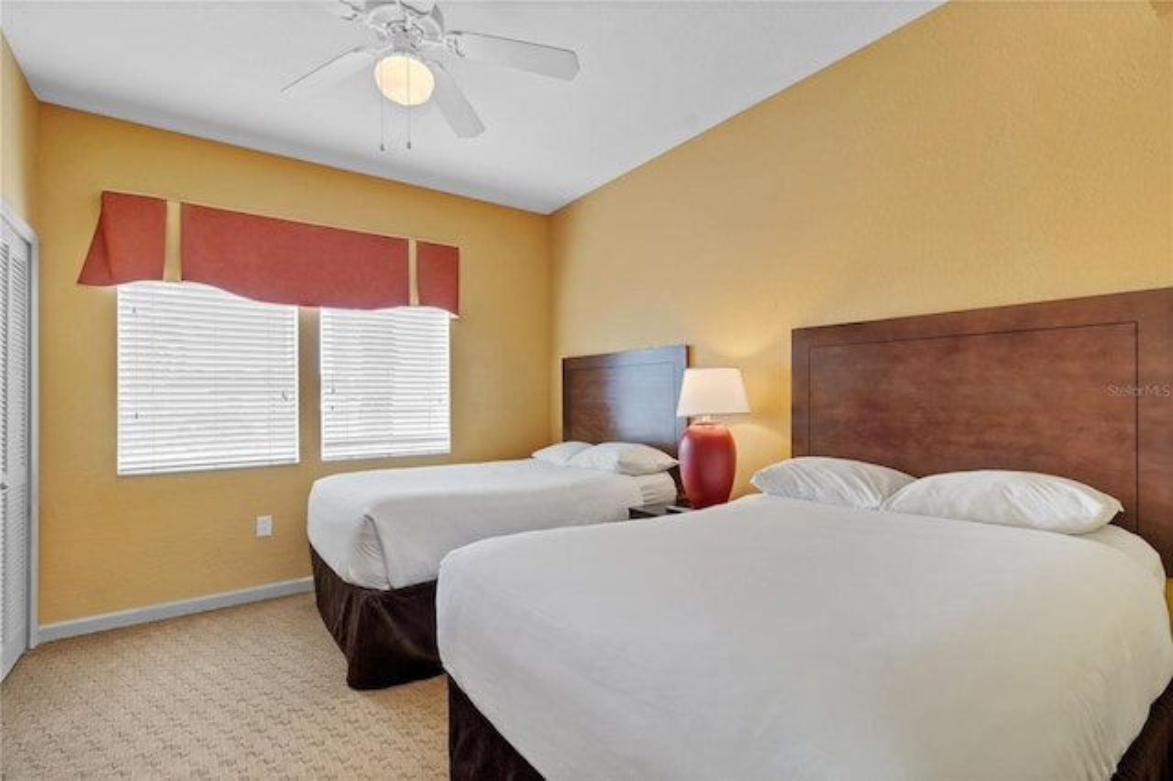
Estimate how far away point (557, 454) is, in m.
3.808
